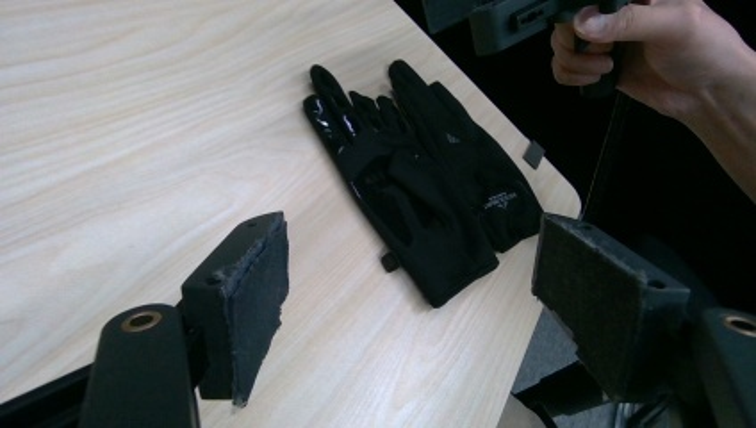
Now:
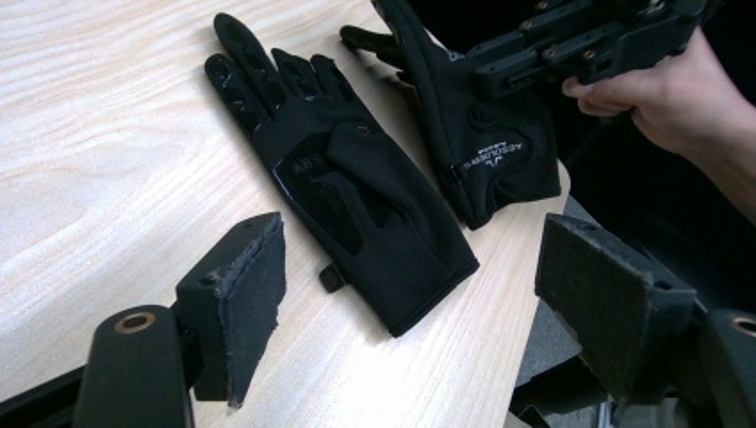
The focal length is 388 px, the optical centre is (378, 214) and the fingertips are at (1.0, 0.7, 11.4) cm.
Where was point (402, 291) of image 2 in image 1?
[440, 275]
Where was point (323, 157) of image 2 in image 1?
[385, 174]
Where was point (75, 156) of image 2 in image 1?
[225, 164]
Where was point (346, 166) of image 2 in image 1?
[402, 182]
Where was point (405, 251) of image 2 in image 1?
[443, 247]
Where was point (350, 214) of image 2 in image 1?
[404, 217]
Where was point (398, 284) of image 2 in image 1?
[438, 270]
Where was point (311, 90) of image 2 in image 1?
[377, 123]
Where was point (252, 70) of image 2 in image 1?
[336, 107]
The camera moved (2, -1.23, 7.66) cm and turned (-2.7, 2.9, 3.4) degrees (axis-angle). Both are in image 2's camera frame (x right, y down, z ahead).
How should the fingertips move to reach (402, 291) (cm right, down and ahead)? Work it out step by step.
In image 1: (440, 275)
Lens distortion: small
Without the rotation = (440, 275) rotated by (2.7, -2.9, -3.4) degrees = (423, 253)
Shift in y = 253 - 291 = -38 px
Pixels from centre = 253 - 214 = 39 px
Depth = (focal length × move down - pixels from centre × move ahead) / shift = (388 × (-1.23) - 39 × 7.66) / (-38) = (-477.24 - 298.74) / (-38) = -775.98 / (-38) = 20.4 cm
Right of the camera = (x - centre x) × depth / focal length = (402 - 378) × 20.4 / 388 = 1.3 cm
Down from the camera = (y - centre y) × depth / focal length = (291 - 214) × 20.4 / 388 = 4.0 cm
Offset = (right, down, depth) - fingertips = (1.3, 4.0, 20.4) - (1.0, 0.7, 11.4) = (0.3, 3.3, 9.0) cm
Between the fingers? no
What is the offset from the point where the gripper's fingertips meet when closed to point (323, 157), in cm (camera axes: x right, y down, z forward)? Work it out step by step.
In image 1: (385, 174)
Lens distortion: small
Without the rotation = (385, 174) rotated by (2.7, -2.9, -3.4) degrees = (362, 156)
Shift in x = 362 - 323 = 39 px
Pixels from centre = 362 - 378 = -16 px
Depth = (focal length × move right - pixels from centre × move ahead) / shift = (388 × 2 - (-16) × 7.66) / 39 = (776 - (-122.56)) / 39 = 898.56 / 39 = 23.0 cm
Right of the camera = (x - centre x) × depth / focal length = (323 - 378) × 23.0 / 388 = -3.3 cm
Down from the camera = (y - centre y) × depth / focal length = (157 - 214) × 23.0 / 388 = -3.4 cm
Offset = (right, down, depth) - fingertips = (-3.3, -3.4, 23.0) - (1.0, 0.7, 11.4) = (-4.3, -4.1, 11.6) cm
Between the fingers? no
